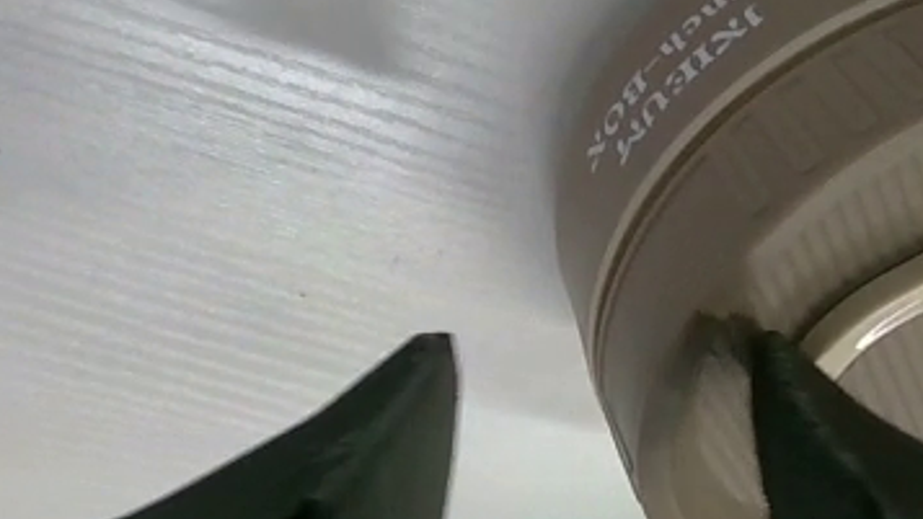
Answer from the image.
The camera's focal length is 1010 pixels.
The lateral move that lines the hand up with the round lid at x=906, y=138 is 3.9 cm right.
The fingertips would draw level with the round lid at x=906, y=138 after a forward move of 1.1 cm.
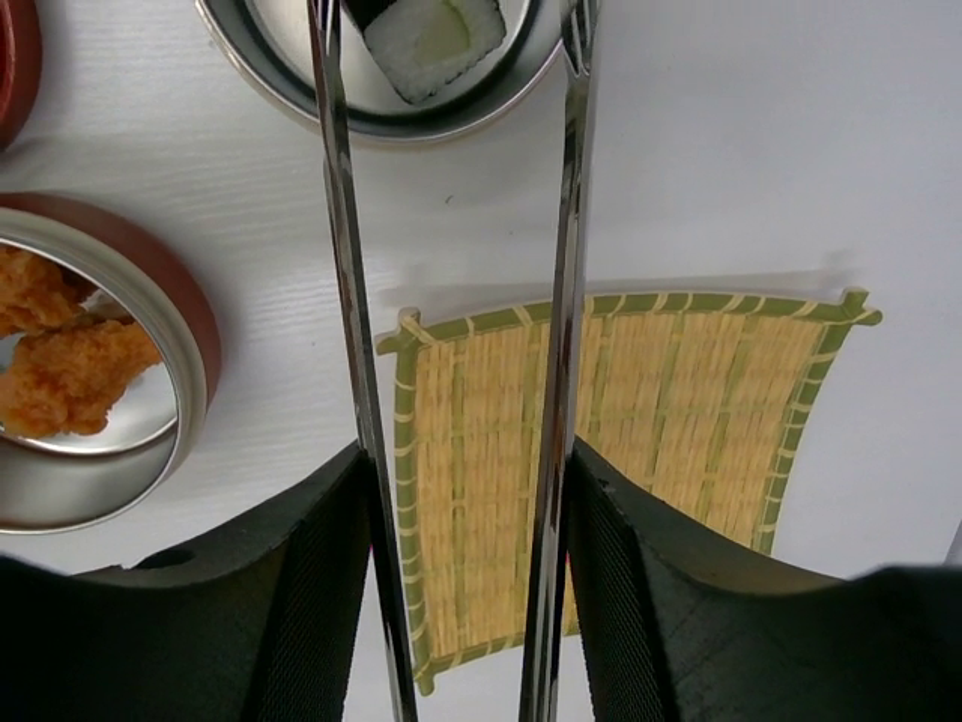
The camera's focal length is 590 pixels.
The lateral move that lines the hand up with the white sushi roll is 1.3 cm left.
The fingertips would draw level with the white sushi roll after a forward move of 10.5 cm.
